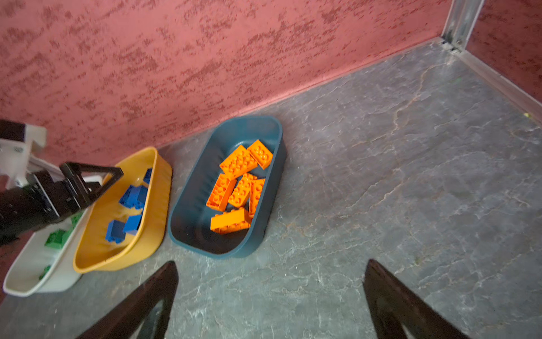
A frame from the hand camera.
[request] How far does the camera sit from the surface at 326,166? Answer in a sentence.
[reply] That's 13.2 in.
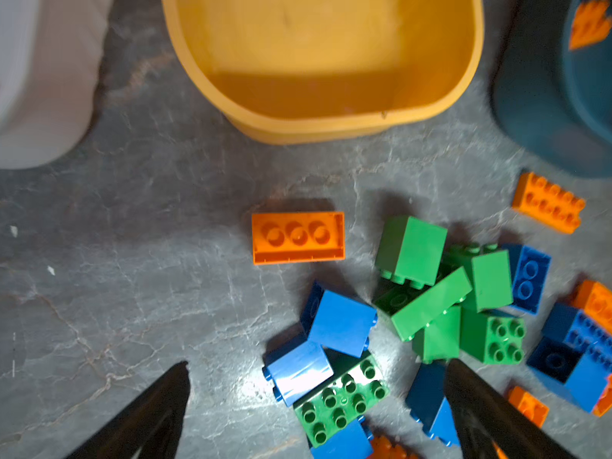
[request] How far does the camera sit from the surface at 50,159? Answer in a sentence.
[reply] That's 6.0 in.
